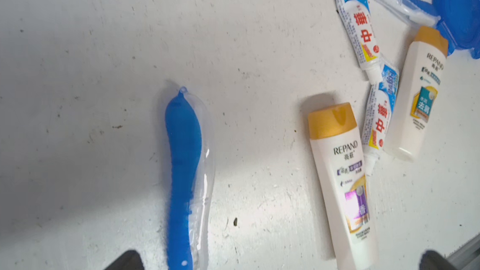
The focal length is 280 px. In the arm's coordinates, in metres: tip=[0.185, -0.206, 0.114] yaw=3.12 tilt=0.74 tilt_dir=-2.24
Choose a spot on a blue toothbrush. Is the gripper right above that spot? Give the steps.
Blue toothbrush: at (184, 187)
Going straight down, the gripper lands at: (197, 200)
Offset right in the image ≈ -0.008 m
Offset up in the image ≈ 0.009 m
Image right, in the arm's axes = (cos(yaw), sin(yaw)) = (cos(3.12), sin(3.12)) = (-1.000, 0.022)
Image up, in the arm's axes = (-sin(yaw), cos(yaw)) = (-0.022, -1.000)
Move = offset right · image right + offset up · image up = -0.008 · (-1.000, 0.022) + 0.009 · (-0.022, -1.000) = (0.008, -0.009) m
New position = tip + move = (0.185, -0.206) + (0.008, -0.009) = (0.193, -0.215) m
Distance to move = √(0.008² + (-0.009)²) = 0.012 m
Lined up (within 0.02 m)? 0.012 < 0.02, so yes
